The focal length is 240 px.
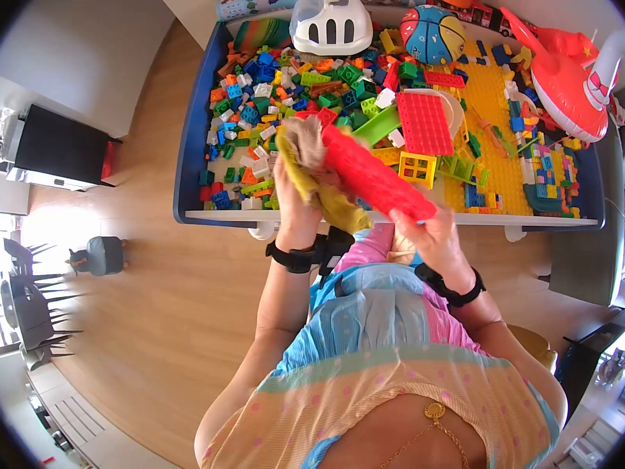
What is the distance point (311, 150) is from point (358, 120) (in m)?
0.24

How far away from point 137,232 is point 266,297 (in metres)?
1.48

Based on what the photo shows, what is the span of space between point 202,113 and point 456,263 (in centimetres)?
54.5

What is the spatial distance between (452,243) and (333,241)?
15.8 cm

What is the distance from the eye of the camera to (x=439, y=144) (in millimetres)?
363

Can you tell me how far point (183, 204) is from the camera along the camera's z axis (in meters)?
0.42

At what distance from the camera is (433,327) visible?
0.23 m

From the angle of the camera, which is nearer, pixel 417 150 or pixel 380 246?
pixel 417 150

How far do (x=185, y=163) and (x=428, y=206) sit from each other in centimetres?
43.5

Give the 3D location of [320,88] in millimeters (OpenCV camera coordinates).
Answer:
(13, -292, 419)

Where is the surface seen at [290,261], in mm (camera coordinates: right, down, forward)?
(-28, 34, 309)

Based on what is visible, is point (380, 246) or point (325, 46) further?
point (380, 246)

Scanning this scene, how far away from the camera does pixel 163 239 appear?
4.303 feet

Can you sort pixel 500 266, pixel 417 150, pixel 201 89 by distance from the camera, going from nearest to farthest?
pixel 417 150, pixel 201 89, pixel 500 266

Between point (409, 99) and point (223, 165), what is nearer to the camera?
point (409, 99)

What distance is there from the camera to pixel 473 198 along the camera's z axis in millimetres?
387

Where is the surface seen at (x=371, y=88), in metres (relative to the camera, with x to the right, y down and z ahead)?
(0.111, -0.278, 0.387)

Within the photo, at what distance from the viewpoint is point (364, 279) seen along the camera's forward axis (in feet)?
1.43

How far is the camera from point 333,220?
0.31 m

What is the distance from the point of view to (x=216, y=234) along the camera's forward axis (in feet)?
4.34

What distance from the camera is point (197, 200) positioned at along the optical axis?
0.47m

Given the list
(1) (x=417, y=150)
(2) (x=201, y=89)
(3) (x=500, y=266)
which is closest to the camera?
(1) (x=417, y=150)

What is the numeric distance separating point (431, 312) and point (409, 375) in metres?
0.11
